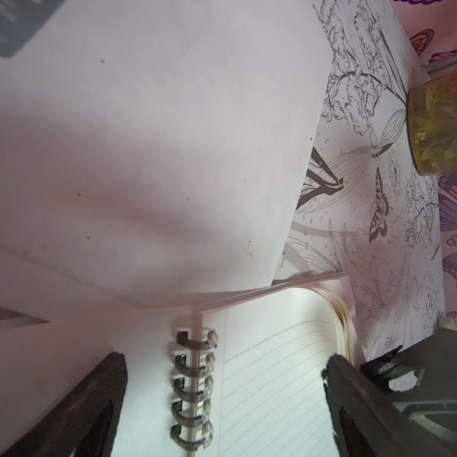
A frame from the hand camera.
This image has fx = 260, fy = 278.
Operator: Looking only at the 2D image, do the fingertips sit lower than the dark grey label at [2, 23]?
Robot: Yes.
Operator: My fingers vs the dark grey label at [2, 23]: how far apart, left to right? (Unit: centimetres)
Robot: Estimate: 7 cm left.
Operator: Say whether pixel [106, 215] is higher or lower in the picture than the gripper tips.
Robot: In the picture, pixel [106, 215] appears higher than the gripper tips.
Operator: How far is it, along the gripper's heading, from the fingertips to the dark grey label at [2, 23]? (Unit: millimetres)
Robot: Close to 30 mm.
